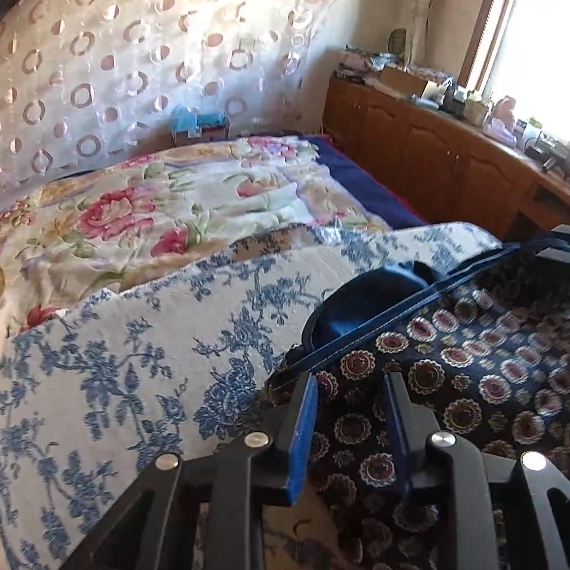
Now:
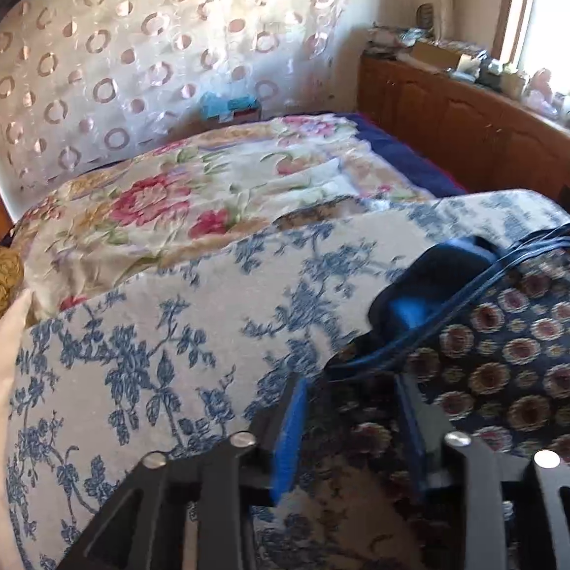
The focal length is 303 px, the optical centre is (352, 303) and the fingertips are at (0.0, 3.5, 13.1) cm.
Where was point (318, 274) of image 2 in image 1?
[257, 303]
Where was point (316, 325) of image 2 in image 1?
[253, 347]
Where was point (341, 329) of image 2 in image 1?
[273, 351]
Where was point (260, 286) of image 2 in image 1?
[210, 312]
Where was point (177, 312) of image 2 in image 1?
[141, 331]
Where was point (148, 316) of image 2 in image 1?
[117, 333]
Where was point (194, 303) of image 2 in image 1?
[155, 324]
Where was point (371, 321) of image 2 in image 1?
[304, 335]
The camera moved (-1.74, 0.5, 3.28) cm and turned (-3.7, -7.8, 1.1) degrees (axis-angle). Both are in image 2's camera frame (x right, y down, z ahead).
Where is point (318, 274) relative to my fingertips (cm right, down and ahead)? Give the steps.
Match in image 1: (257, 303)
Lens distortion: too large to triangulate
Estimated depth ≈ 17.6 cm
Right of the camera = (x - centre x) · depth / focal length = (318 - 352) · 17.6 / 303 = -2.0 cm
Down from the camera = (y - centre y) · depth / focal length = (274 - 303) · 17.6 / 303 = -1.7 cm
Offset = (right, down, depth) - fingertips = (-2.0, -1.7, 17.6) - (0.0, 3.5, 13.1) = (-2.0, -5.2, 4.5) cm
Is that point where the fingertips would close? no
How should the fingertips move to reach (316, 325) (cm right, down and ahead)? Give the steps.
Match in image 1: (253, 347)
Lens distortion: too large to triangulate
Estimated depth ≈ 15.4 cm
Right of the camera = (x - centre x) · depth / focal length = (316 - 352) · 15.4 / 303 = -1.8 cm
Down from the camera = (y - centre y) · depth / focal length = (325 - 303) · 15.4 / 303 = 1.1 cm
Offset = (right, down, depth) - fingertips = (-1.8, 1.1, 15.4) - (0.0, 3.5, 13.1) = (-1.8, -2.4, 2.3) cm
Is that point where the fingertips would close? no
